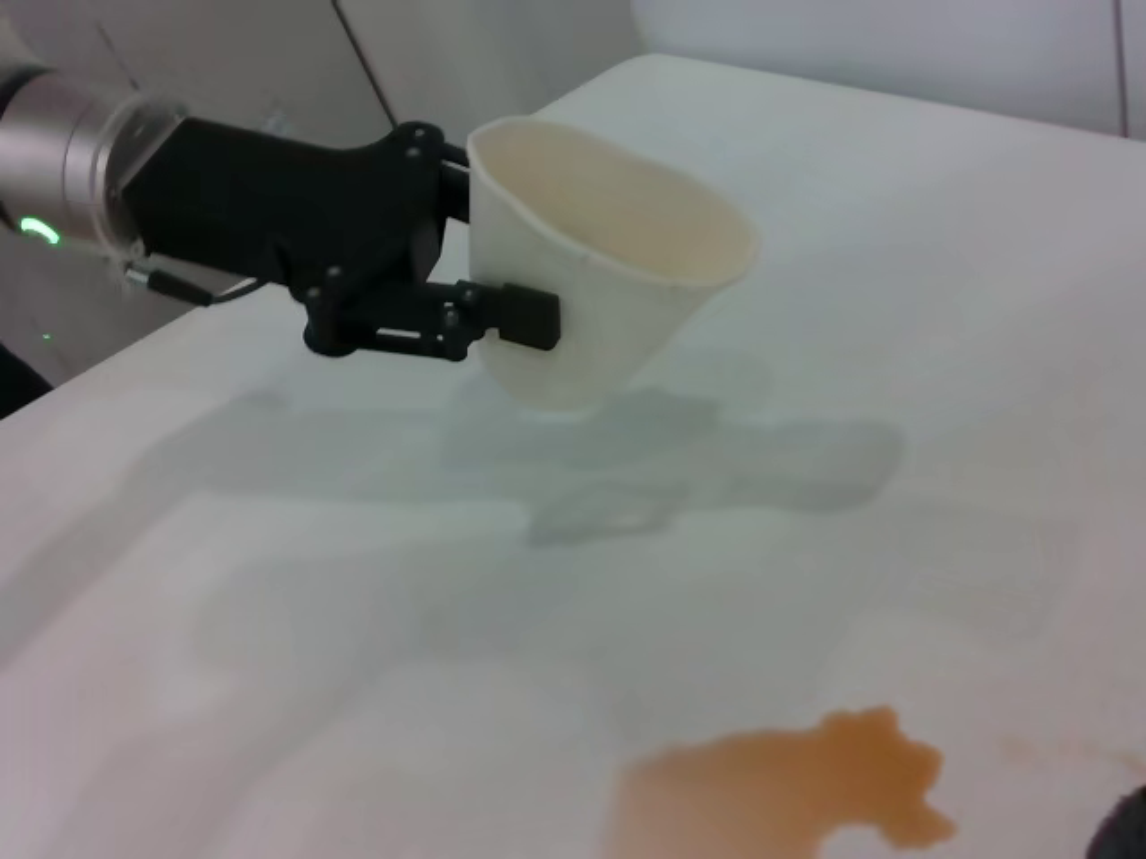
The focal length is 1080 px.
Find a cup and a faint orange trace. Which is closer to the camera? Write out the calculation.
Cup: at (579, 219), depth: about 36.5 cm
Faint orange trace: at (770, 795), depth: about 30.6 cm
Comparison: 30.6 < 36.5
Closer: faint orange trace
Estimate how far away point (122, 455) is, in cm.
58.6
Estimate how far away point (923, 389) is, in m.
0.416
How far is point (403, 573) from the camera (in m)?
0.432
